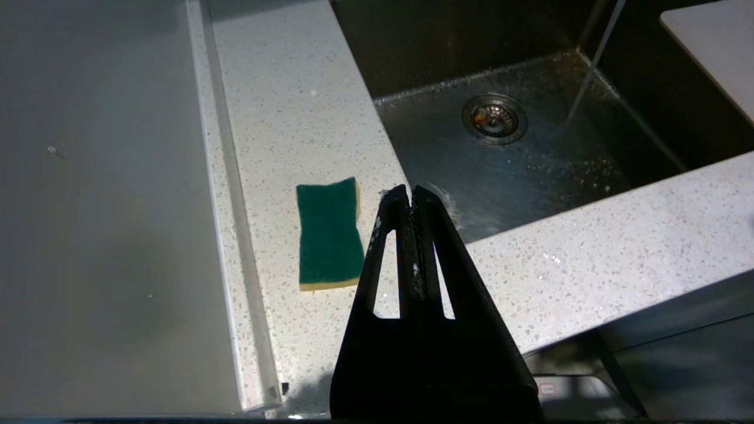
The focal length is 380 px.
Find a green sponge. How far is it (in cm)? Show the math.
Pixel: (331, 252)
Edges: (301, 236), (357, 231)
Apparent size = √((357 - 301)² + (236 - 231)²) = 56 px
True size ≈ 5.2 cm
Distance from the camera = focal length × true size / apparent size = 380 × 5.2 / 56 = 35.3 cm
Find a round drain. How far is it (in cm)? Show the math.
Pixel: (493, 116)
Edges: (462, 118), (526, 118)
Apparent size = 526 - 462 = 64 px
True size ≈ 11.9 cm
Distance from the camera = focal length × true size / apparent size = 380 × 11.9 / 64 = 70.7 cm
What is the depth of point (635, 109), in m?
0.704
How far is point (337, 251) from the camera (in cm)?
32.8
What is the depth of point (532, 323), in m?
0.308
